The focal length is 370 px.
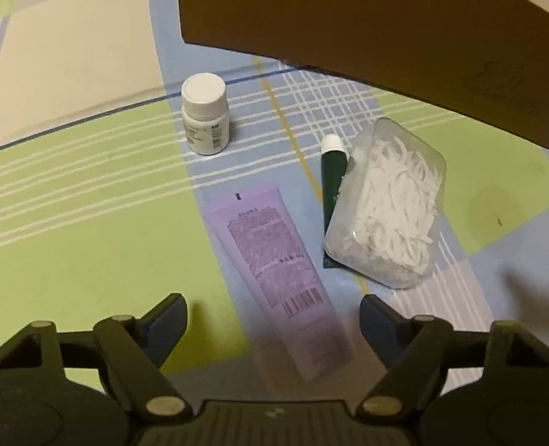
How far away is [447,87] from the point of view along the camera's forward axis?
9.42 inches

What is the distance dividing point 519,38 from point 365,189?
150 millimetres

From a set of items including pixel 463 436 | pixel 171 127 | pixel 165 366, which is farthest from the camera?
pixel 171 127

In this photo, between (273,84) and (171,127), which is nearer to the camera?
(171,127)

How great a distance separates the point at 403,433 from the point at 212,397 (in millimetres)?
136

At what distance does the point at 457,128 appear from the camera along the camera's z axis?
25.6cm

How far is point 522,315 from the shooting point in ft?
0.66

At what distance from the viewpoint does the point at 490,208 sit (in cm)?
23.1

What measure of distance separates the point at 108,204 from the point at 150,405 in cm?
16.5

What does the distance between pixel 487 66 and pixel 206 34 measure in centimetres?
20.3

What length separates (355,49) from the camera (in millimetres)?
231

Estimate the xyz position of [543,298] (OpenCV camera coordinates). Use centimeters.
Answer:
(19.0, 5.5, 20.7)

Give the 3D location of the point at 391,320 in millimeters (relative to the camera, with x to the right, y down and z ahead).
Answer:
(38, 32, 114)

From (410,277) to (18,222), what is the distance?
230 millimetres

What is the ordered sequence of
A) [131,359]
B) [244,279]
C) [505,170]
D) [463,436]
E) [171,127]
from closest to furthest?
[463,436]
[131,359]
[244,279]
[171,127]
[505,170]

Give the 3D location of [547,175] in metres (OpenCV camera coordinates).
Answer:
(0.234, -0.038, 0.252)

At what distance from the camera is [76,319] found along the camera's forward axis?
0.569 feet

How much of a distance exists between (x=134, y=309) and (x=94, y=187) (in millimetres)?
79

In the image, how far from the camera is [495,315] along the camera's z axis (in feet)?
0.66

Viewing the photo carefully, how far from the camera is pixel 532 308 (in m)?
0.20

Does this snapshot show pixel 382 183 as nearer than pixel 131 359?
No

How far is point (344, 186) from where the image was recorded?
0.19m

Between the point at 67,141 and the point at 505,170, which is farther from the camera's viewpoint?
the point at 505,170
